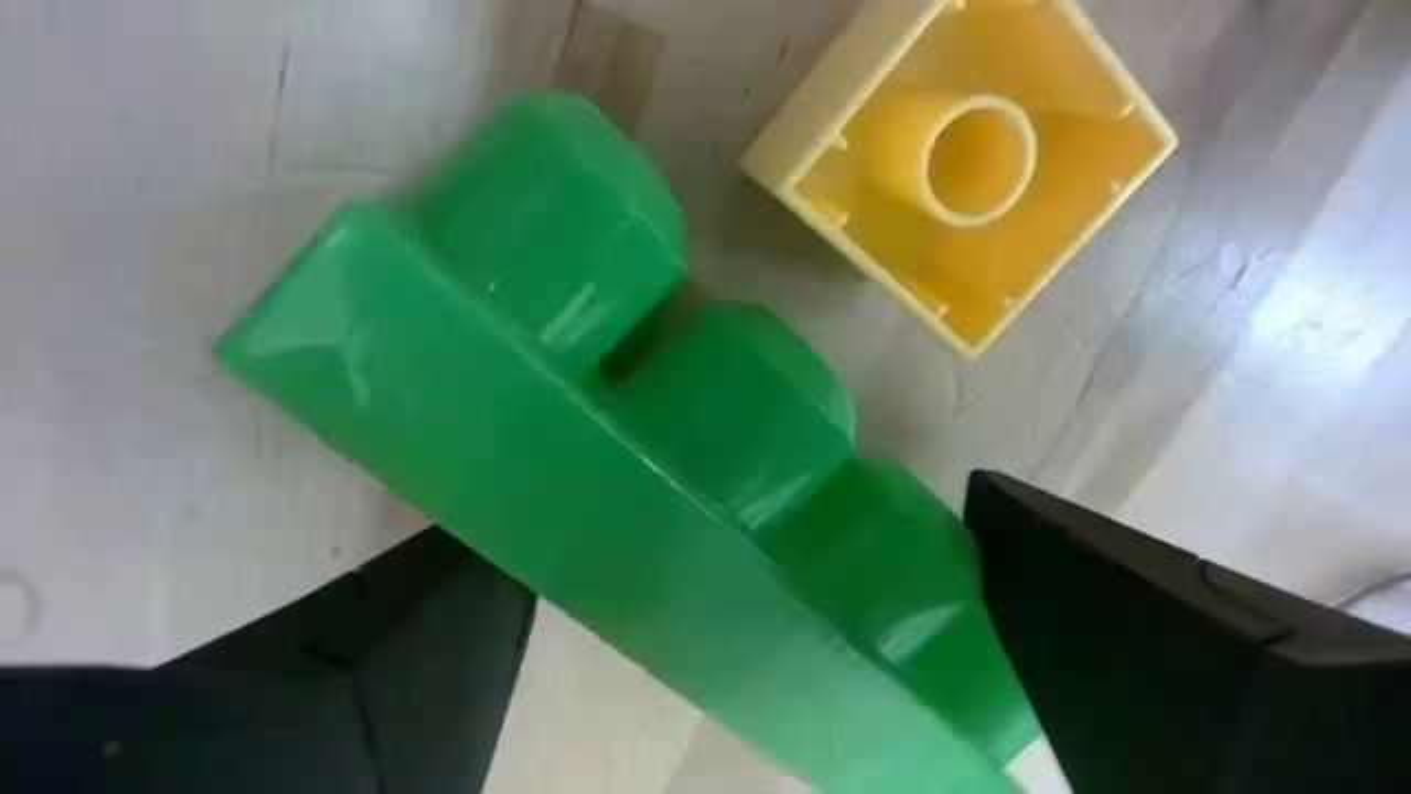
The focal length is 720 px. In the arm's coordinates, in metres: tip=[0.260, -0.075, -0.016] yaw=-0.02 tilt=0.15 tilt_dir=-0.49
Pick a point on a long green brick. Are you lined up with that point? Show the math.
Long green brick: pixel (664, 530)
Spot straight below the gripper: (770, 515)
Gap right in the image: about -0.018 m
Gap up in the image: about 0.020 m, after correcting for the viewing angle (in raw pixels, the point is below the landing spot)
Image right, in the arm's axes = (cos(yaw), sin(yaw)) = (cos(-0.02), sin(-0.02)) = (1.000, -0.020)
Image up, in the arm's axes = (-sin(yaw), cos(yaw)) = (0.020, 1.000)
Move = gap right * image right + gap up * image up = -0.018 * (1.000, -0.020) + 0.020 * (0.020, 1.000) = (-0.018, 0.020) m
Goal = tip + move = (0.260, -0.075) + (-0.018, 0.020) = (0.242, -0.055) m
Length of the move = sqrt((-0.018)^2 + 0.020^2) = 0.027 m
Lined up (within 0.02 m)? 0.027 >= 0.02, so no
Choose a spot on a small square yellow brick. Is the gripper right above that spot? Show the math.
Small square yellow brick: pixel (964, 164)
Spot straight below the gripper: (770, 515)
Gap right in the image: about 0.014 m
Gap up in the image: about 0.052 m
Image right, in the arm's axes = (cos(yaw), sin(yaw)) = (cos(-0.02), sin(-0.02)) = (1.000, -0.020)
Image up, in the arm's axes = (-sin(yaw), cos(yaw)) = (0.020, 1.000)
Move = gap right * image right + gap up * image up = 0.014 * (1.000, -0.020) + 0.052 * (0.020, 1.000) = (0.015, 0.052) m
Goal = tip + move = (0.260, -0.075) + (0.015, 0.052) = (0.275, -0.023) m
Length of the move = sqrt(0.015^2 + 0.052^2) = 0.054 m
Lined up (within 0.02 m)? 0.054 >= 0.02, so no
